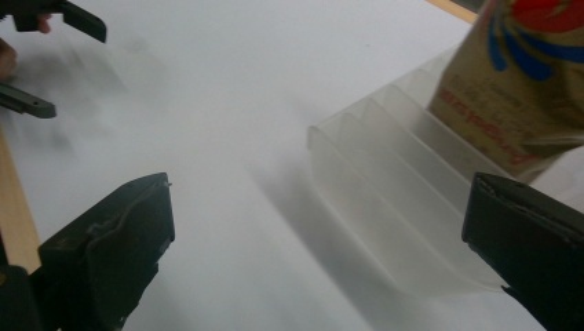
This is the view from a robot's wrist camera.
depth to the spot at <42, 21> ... 0.274 m
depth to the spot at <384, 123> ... 0.267 m
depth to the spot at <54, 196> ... 0.254 m
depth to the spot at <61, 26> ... 0.372 m
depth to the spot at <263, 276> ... 0.220 m
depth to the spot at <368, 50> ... 0.349 m
